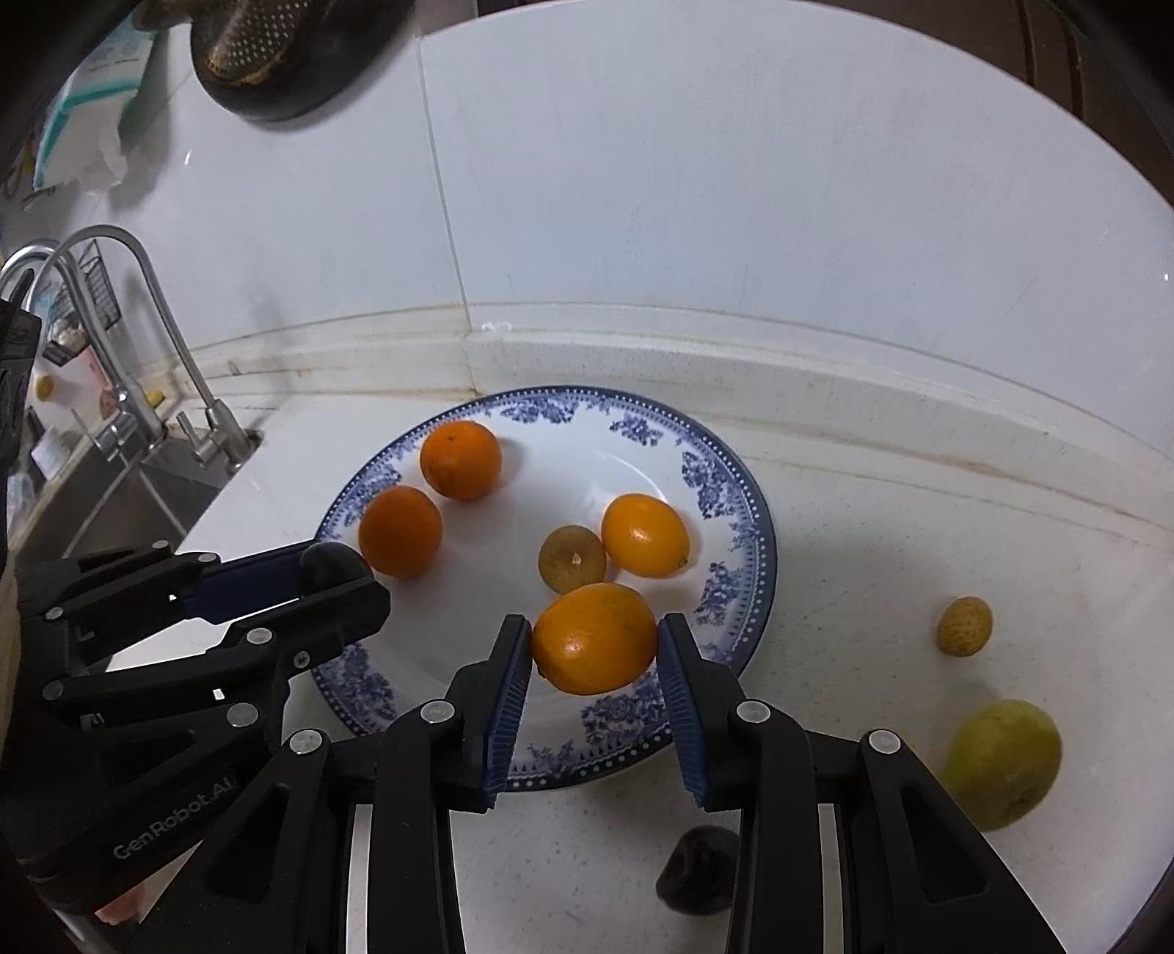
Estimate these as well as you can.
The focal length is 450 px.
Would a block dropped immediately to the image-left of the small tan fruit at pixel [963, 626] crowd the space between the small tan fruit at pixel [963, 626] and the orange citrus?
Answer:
yes
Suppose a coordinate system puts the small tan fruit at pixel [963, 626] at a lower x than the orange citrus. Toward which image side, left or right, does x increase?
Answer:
left
